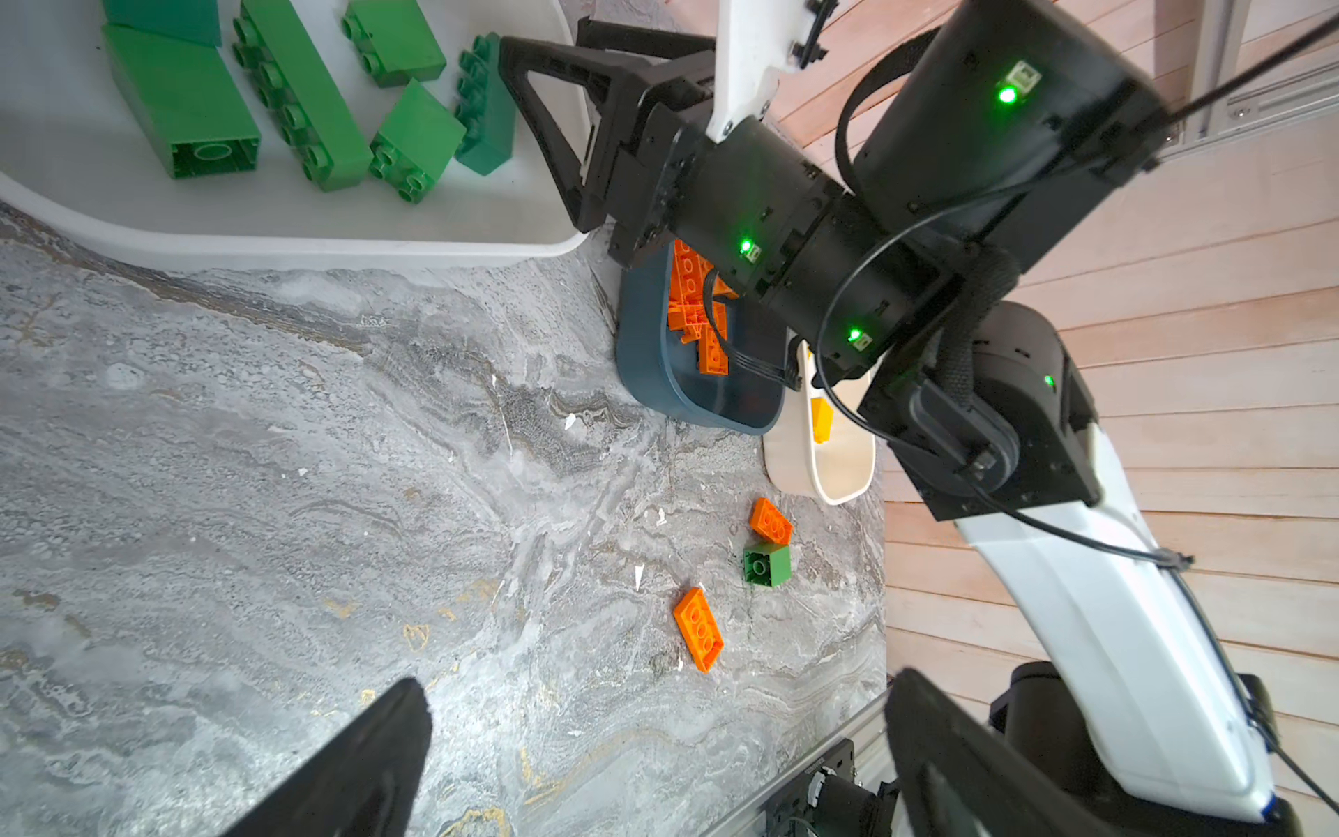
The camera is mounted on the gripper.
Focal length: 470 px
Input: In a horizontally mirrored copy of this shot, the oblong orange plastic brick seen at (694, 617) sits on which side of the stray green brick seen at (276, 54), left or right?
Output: left
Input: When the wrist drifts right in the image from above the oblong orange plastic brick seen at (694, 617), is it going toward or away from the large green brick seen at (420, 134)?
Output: away from
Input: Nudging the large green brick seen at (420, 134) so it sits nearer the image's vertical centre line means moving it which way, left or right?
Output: right
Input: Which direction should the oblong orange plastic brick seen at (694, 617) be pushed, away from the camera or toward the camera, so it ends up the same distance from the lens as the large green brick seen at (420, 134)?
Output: toward the camera
